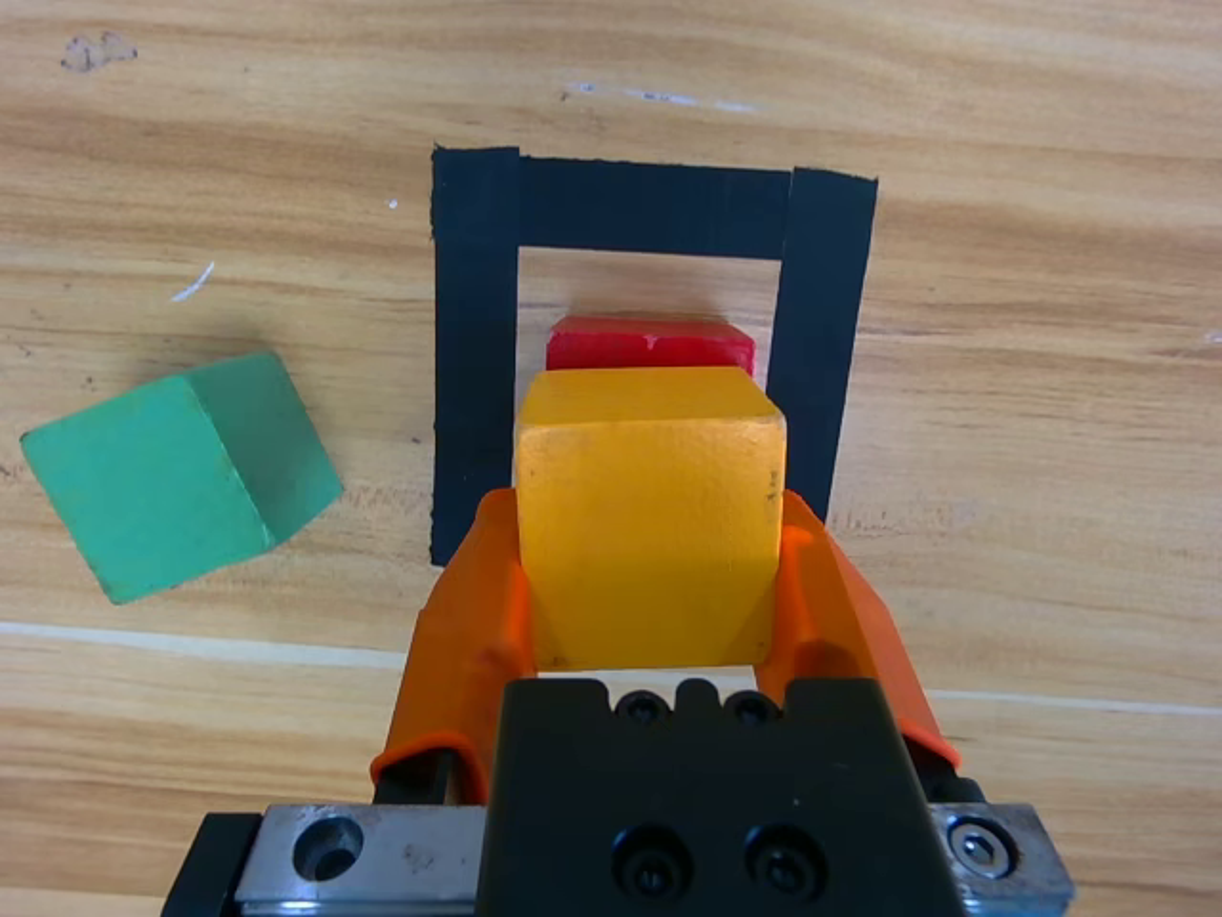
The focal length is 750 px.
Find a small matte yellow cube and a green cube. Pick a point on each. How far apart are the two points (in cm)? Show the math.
Small matte yellow cube: at (652, 469), depth: about 10.8 cm
Green cube: at (180, 478), depth: about 15.1 cm
Gap in the image plane: about 9.3 cm
Depth gap = 15.1 - 10.8 = 4.3 cm
Distance = sqrt(gap in the image plane^2 + depth gap^2) = sqrt(9.3^2 + 4.3^2) = 10.2 cm
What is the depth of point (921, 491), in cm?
19.1
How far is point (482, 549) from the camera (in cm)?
11.9
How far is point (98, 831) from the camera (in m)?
0.23
